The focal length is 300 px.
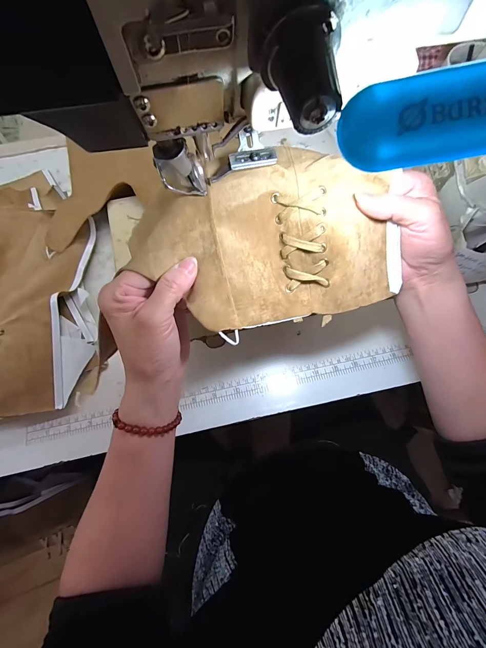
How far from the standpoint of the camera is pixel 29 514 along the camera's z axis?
518 mm

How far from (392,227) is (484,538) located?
0.236 metres

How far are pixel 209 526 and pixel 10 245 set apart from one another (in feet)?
1.519

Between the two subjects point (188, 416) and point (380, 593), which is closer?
point (380, 593)

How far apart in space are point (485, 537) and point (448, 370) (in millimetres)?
128

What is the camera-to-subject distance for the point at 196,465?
453 millimetres

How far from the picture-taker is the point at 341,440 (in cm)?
53.5

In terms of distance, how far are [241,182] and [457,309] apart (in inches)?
8.58

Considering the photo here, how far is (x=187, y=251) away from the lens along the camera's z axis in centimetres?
23.7

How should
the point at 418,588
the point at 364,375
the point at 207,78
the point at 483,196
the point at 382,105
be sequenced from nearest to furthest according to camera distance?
the point at 382,105
the point at 207,78
the point at 418,588
the point at 483,196
the point at 364,375

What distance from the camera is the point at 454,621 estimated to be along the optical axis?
0.172m

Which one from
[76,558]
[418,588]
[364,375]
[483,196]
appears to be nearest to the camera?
[418,588]

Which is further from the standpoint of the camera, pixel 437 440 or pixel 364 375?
pixel 364 375

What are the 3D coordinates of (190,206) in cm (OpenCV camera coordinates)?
(-4.1, -9.2, 23.4)

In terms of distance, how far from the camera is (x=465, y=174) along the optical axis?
29.2 centimetres

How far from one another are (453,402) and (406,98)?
275mm

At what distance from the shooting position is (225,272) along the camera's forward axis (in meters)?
0.234

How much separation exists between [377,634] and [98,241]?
1.619 feet

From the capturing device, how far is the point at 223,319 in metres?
0.220

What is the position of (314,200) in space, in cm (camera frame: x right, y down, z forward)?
(5.4, -9.5, 22.9)

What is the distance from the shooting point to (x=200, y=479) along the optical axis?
17.84 inches

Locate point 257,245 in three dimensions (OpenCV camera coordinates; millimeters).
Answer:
(12, -65, 250)

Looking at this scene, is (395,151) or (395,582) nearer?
(395,151)
